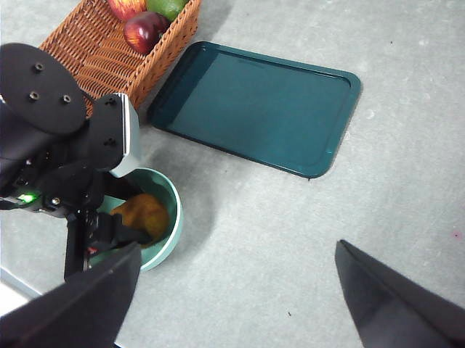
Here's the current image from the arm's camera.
How far do I shift left or right to line up with the yellowish fruit?
[1] right by 10.3 cm
[2] left by 10.3 cm
-> [2] left by 10.3 cm
What lateral offset do the fingertips have to make up to be aligned with the dark teal tray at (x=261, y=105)?
[1] left by 3.2 cm
[2] right by 3.2 cm
-> [2] right by 3.2 cm
Forward distance along the tool axis, fingertips to the yellowish fruit?
[1] 44.0 cm
[2] 4.7 cm
[3] 9.8 cm
[4] 20.8 cm
-> [4] 20.8 cm
How far must you still advance to be level with the dark teal tray?
[1] 60.7 cm
[2] 34.3 cm
-> [2] 34.3 cm
